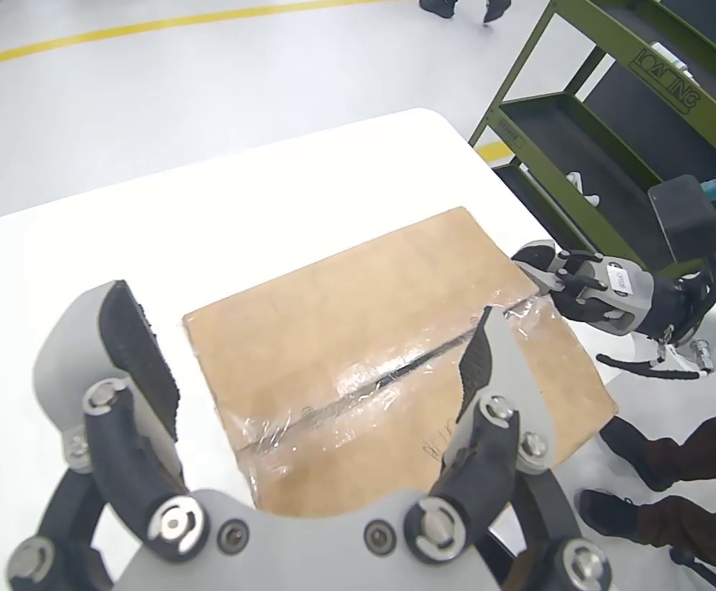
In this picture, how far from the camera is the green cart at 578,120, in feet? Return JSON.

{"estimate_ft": 3.9}

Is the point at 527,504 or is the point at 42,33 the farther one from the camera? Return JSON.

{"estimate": "point at 42,33"}

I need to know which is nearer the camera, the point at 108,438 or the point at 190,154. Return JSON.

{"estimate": "point at 108,438"}

